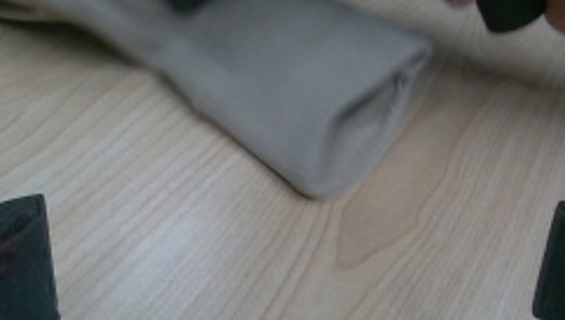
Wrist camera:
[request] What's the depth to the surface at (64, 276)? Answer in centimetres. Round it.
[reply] 13
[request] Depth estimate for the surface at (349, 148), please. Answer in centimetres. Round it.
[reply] 19
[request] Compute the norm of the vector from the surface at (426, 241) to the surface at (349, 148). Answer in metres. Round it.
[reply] 0.05
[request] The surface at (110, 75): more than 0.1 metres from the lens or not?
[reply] yes
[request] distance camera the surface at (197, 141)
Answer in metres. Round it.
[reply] 0.18
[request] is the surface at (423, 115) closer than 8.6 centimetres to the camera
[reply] no
